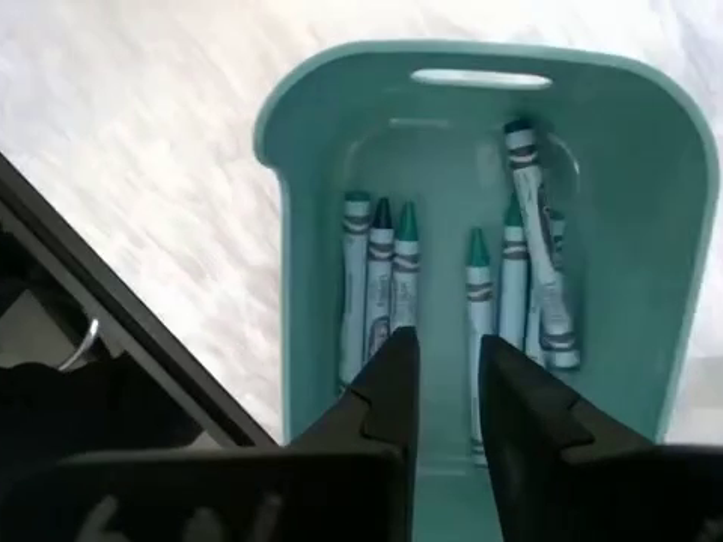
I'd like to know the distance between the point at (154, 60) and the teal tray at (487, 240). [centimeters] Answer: 12.5 cm
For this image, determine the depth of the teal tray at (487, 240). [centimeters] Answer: 16.4 cm
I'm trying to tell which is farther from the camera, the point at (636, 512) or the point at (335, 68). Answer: The point at (335, 68)
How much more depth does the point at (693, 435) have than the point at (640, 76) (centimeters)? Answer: 7.5 cm
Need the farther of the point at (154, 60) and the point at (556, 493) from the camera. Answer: The point at (154, 60)
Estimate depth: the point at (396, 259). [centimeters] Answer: 16.6 cm
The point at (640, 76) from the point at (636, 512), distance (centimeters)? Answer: 8.8 cm
